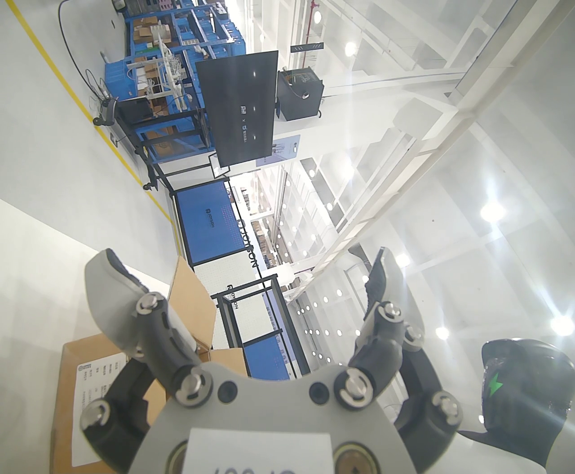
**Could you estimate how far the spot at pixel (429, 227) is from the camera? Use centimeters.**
414 centimetres

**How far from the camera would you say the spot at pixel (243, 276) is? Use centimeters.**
335 centimetres

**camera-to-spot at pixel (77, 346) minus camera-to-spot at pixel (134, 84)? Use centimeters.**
-201 centimetres

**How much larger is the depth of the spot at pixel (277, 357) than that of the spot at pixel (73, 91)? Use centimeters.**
141 centimetres

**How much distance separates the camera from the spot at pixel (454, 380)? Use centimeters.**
388 centimetres

